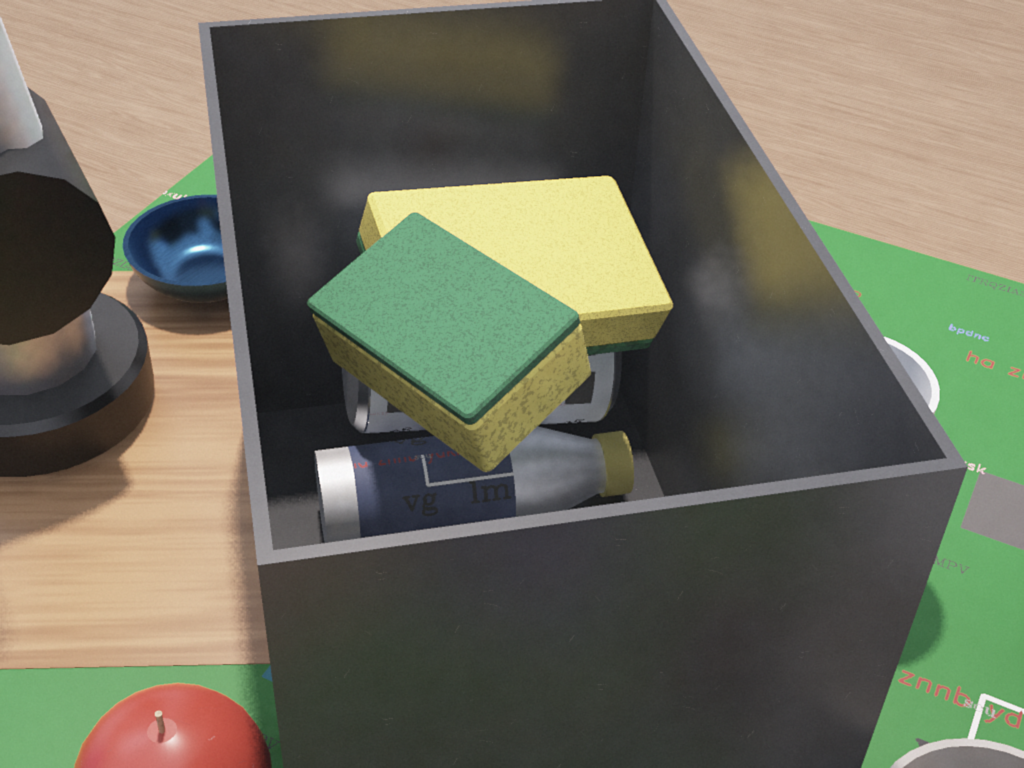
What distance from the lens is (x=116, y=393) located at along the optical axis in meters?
0.685

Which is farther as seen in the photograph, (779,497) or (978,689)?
(978,689)

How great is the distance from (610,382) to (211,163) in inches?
14.84

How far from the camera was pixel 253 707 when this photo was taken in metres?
0.590

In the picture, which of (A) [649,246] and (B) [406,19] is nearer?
(B) [406,19]

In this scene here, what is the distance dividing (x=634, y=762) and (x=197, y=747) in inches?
6.17

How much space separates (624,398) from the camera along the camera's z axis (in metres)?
0.738

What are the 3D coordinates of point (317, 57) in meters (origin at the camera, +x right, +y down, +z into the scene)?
(-0.083, -0.139, 0.596)

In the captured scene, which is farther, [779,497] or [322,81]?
[322,81]

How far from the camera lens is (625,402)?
737 millimetres

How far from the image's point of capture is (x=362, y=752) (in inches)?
16.77

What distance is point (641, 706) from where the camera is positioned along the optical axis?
1.451 feet

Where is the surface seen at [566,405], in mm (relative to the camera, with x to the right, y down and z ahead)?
(25, 10, 646)

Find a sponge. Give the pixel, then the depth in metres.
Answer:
(452, 339), 0.480 metres

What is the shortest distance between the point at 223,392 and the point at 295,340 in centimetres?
6.6

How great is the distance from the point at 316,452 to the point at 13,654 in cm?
15.6

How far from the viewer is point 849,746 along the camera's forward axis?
1.596ft

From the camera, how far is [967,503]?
69.5 centimetres
